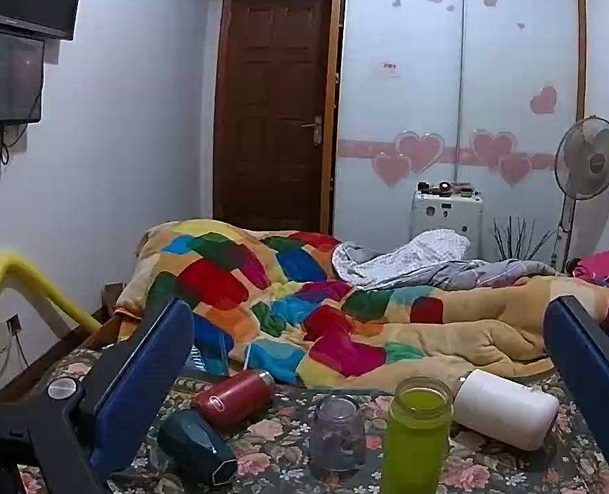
line length the surface at (432,31) to the surface at (590,222) ... 1.48 m.
the surface at (321,238) distance from viewpoint ... 1.47 m.
camera proximity the surface at (410,177) vs the surface at (101,381) ... The surface at (101,381).
